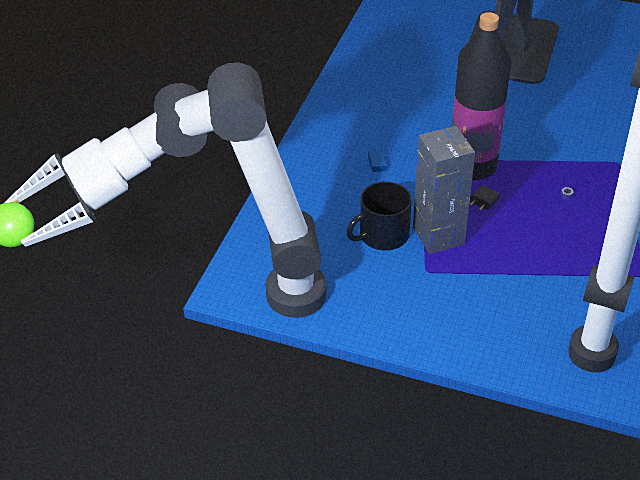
The point at 191,124 lies at roughly 1.52 m from the camera.
The box near 443,189 lies at roughly 1.72 m from the camera.
The mug near 383,226 lies at roughly 1.79 m from the camera.
The block near 377,160 lies at roughly 1.97 m from the camera.
The point at 116,203 lies at roughly 3.11 m from the camera.
